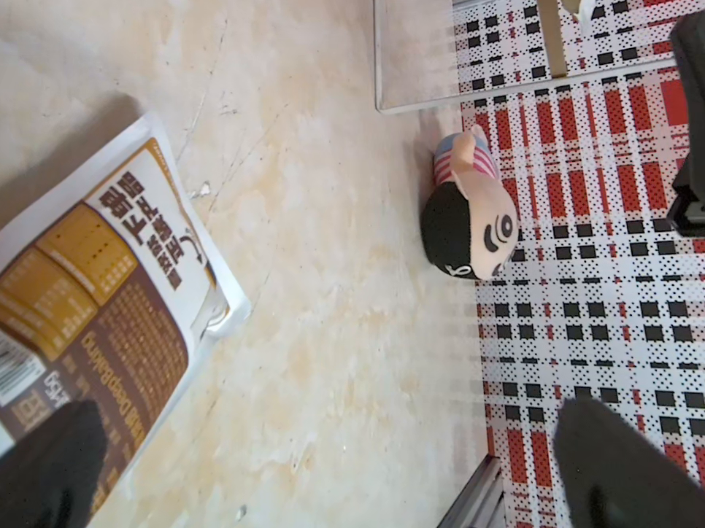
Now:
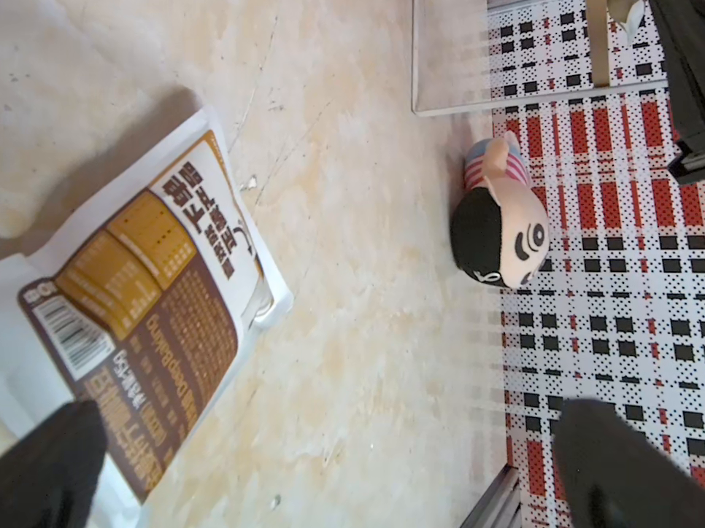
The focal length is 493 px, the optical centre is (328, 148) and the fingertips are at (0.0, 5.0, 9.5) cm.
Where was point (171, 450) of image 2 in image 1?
[116, 470]
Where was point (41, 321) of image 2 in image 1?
out of view
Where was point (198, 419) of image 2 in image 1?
[148, 435]
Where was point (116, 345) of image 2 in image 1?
[47, 366]
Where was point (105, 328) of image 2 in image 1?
[34, 350]
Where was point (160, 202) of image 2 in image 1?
[97, 215]
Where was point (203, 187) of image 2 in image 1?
[145, 196]
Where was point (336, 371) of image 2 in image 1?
[303, 375]
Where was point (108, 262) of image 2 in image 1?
[38, 281]
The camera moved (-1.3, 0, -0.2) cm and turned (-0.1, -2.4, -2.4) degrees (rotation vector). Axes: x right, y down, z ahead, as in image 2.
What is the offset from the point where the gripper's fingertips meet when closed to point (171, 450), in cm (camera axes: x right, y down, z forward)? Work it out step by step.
In image 1: (116, 470)
Lens distortion: small
Without the rotation = (116, 470) rotated by (0.1, 2.4, 2.4) degrees = (127, 455)
Parallax in x = 127 - 171 = -44 px
Pixels from centre = 127 - 328 = -201 px
Depth = (focal length × move right - pixels from centre × move ahead) / parallax = (493 × (-1.3) - (-201) × (-0.2)) / (-44) = (-640.9 - 40.2) / (-44) = -681.1 / (-44) = 15.5 cm
Right of the camera ≈ -4.9 cm
Down from the camera ≈ 8.9 cm
Offset = (right, down, depth) - fingertips = (-4.9, 8.9, 15.5) - (0.0, 5.0, 9.5) = (-4.9, 3.9, 6.0) cm
Would the fingertips close on that exact spot? no
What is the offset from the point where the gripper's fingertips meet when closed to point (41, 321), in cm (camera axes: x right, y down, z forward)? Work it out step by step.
In image 1: out of view, so can't triangulate
Estimated depth ≈ 12.5 cm
Right of the camera ≈ -7.3 cm
Down from the camera ≈ 4.1 cm
Offset = (right, down, depth) - fingertips = (-7.3, 4.1, 12.5) - (0.0, 5.0, 9.5) = (-7.3, -0.9, 3.0) cm
Would the fingertips close on that exact spot? no
